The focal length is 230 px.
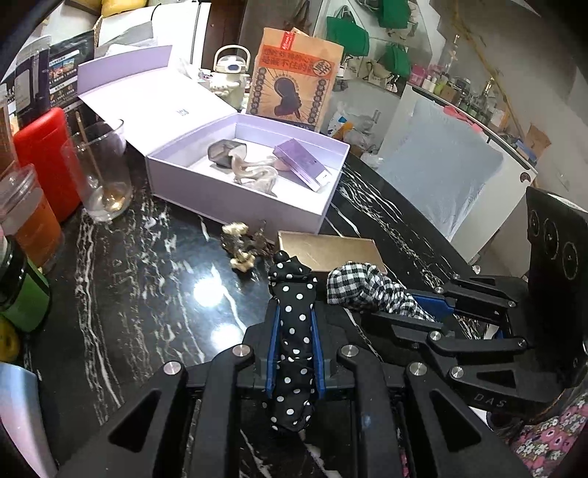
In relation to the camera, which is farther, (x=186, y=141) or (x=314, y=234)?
(x=186, y=141)

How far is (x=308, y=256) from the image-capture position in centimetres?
18.9

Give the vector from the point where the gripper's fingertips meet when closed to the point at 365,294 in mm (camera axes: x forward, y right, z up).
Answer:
(-11, 40, 9)

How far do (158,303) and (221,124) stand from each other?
0.307m

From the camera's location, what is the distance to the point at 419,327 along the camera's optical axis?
0.110 metres

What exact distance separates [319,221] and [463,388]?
17.3 cm

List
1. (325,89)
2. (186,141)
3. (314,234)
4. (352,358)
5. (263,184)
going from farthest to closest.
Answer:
(325,89), (186,141), (263,184), (314,234), (352,358)

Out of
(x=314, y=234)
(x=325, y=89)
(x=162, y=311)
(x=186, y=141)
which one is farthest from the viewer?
(x=325, y=89)

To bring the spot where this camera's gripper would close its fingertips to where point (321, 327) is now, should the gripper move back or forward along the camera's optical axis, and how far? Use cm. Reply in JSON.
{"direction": "back", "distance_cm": 3.7}

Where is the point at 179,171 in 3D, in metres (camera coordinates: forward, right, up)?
(0.214, -0.124, 0.084)

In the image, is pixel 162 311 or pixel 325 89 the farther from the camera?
pixel 325 89

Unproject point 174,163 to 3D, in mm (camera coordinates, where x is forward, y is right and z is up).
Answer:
(267, -166, 119)

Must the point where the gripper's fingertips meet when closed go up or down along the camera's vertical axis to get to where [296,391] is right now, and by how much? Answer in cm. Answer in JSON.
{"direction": "down", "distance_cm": 3.2}

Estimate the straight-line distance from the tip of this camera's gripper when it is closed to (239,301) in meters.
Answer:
0.078

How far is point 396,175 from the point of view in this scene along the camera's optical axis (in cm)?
81.6

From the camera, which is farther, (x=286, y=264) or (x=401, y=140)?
(x=401, y=140)

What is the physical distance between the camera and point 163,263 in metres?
0.197

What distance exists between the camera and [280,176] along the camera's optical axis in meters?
0.328

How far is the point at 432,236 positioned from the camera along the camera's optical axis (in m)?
0.325

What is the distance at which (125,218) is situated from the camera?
0.723 ft

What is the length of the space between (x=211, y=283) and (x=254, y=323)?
0.054 meters

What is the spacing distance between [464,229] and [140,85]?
1.756 meters

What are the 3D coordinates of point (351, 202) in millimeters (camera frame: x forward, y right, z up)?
(330, 88, 71)

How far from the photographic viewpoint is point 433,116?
0.671 metres

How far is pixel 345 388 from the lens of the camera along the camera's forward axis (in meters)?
0.063

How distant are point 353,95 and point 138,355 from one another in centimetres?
260.3

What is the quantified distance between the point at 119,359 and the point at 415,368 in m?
0.202
